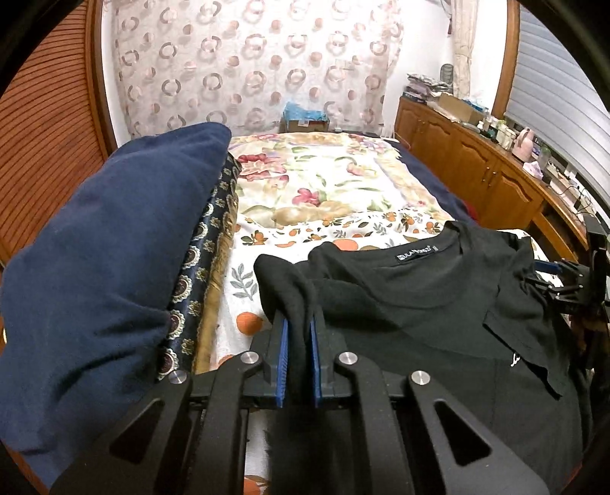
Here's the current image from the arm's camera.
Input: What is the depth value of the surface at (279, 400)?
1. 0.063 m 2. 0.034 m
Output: 1.
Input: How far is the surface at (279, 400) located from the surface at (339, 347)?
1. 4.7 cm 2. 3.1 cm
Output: 2.
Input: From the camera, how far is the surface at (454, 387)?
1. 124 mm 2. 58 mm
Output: 1.
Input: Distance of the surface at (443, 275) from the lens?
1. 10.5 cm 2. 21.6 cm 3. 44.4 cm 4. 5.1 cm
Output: 2.
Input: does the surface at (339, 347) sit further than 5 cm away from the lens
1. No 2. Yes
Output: 2.
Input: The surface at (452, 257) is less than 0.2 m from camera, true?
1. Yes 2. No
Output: 2.
